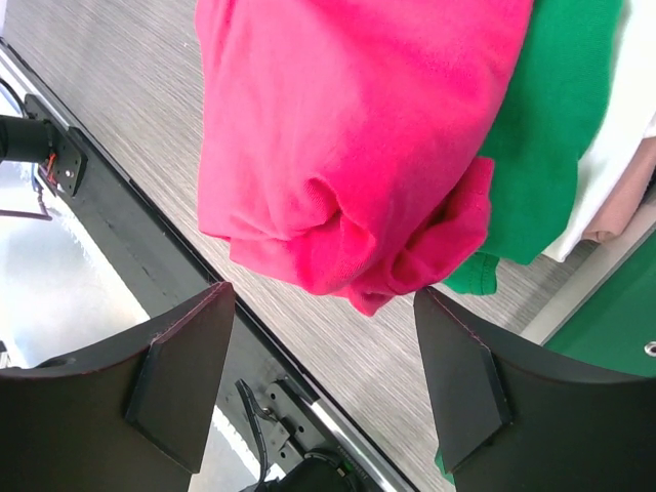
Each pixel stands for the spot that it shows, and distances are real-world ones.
Operator: how far away is pixel 136,77 from pixel 171,223
Robot: 18.1 centimeters
Operator: Would you say pixel 171,223 sits under 100 centimeters away from the camera? (yes/no)
Robot: yes
Operator: Distance of pixel 304,98 relative to pixel 537,212?
Robot: 10.6 centimeters
Operator: Pixel 356,458 nearer to the lens than pixel 551,157? (yes/no)
Robot: no
Operator: What's the camera's distance to pixel 285,162?
Robot: 15.8 centimeters
Operator: What's the depth to pixel 136,77?
Robot: 47.2 centimeters
Operator: Depth of pixel 537,212 from the viewer?
Robot: 16.7 centimeters
Operator: Not the pixel distance, the real one: how far is pixel 285,162 from pixel 551,157?
Robot: 10.8 centimeters
